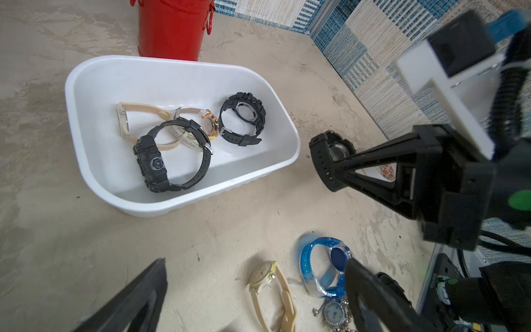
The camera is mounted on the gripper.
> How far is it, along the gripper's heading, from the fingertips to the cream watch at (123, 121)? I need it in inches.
roughly 5.5 inches
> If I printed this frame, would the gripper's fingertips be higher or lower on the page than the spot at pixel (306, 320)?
higher
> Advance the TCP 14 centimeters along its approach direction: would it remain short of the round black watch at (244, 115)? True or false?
true
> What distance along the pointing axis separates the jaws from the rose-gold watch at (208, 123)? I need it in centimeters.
roughly 21.1 centimeters
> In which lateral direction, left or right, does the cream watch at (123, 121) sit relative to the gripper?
left
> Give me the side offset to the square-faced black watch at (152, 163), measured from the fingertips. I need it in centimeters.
left 9.6 centimeters
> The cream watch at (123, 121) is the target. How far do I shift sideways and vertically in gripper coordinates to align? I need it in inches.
left 5.8 inches, up 1.3 inches
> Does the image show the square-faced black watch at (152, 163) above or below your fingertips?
above
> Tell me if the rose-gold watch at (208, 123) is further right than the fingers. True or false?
false
